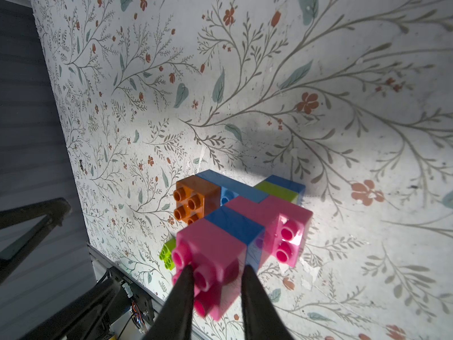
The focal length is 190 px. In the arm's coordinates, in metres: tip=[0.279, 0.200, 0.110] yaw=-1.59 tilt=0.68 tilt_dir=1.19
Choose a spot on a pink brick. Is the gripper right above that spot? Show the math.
Pink brick: at (207, 250)
Where the gripper would land: (222, 275)
Gap right in the image ≈ -0.004 m
Gap up in the image ≈ 0.015 m
Image right, in the arm's axes = (cos(yaw), sin(yaw)) = (cos(-1.59), sin(-1.59)) = (-0.019, -1.000)
Image up, in the arm's axes = (-sin(yaw), cos(yaw)) = (1.000, -0.019)
Move = gap right × image right + gap up × image up = -0.004 × (-0.019, -1.000) + 0.015 × (1.000, -0.019) = (0.015, 0.004) m
Goal = tip + move = (0.279, 0.200) + (0.015, 0.004) = (0.294, 0.204) m
Length of the move = √(0.015² + 0.004²) = 0.016 m
Lined up (within 0.02 m)? 0.016 < 0.02, so yes
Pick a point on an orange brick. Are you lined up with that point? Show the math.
Orange brick: at (195, 200)
Where the gripper would land: (222, 275)
Gap right in the image ≈ -0.046 m
Gap up in the image ≈ 0.016 m
Image right, in the arm's axes = (cos(yaw), sin(yaw)) = (cos(-1.59), sin(-1.59)) = (-0.019, -1.000)
Image up, in the arm's axes = (-sin(yaw), cos(yaw)) = (1.000, -0.019)
Move = gap right × image right + gap up × image up = -0.046 × (-0.019, -1.000) + 0.016 × (1.000, -0.019) = (0.017, 0.046) m
Goal = tip + move = (0.279, 0.200) + (0.017, 0.046) = (0.296, 0.246) m
Length of the move = √(0.017² + 0.046²) = 0.049 m
Lined up (within 0.02 m)? 0.049 ≥ 0.02, so no
